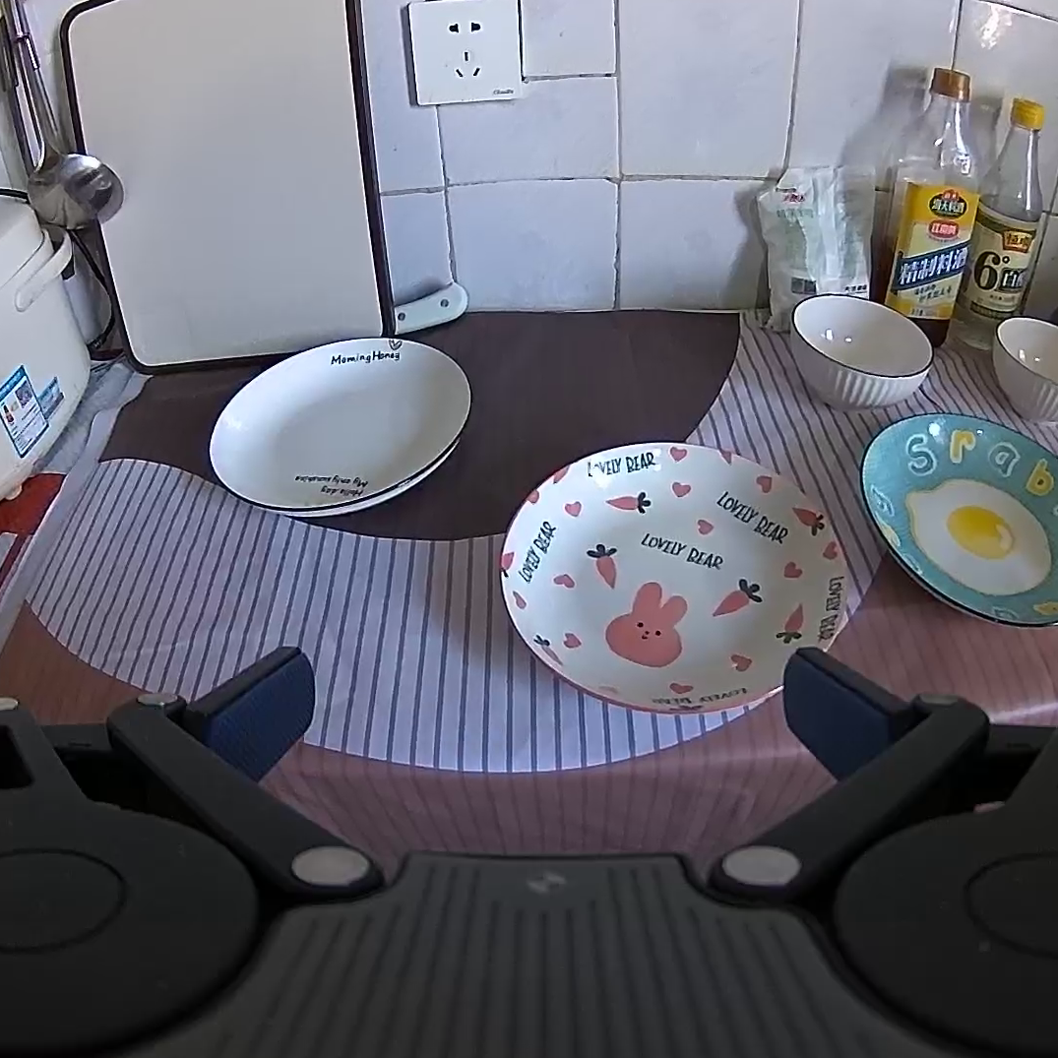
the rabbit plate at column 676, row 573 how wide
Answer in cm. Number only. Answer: 20
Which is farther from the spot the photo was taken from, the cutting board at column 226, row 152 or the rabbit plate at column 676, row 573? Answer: cutting board
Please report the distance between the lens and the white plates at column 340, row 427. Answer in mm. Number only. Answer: 558
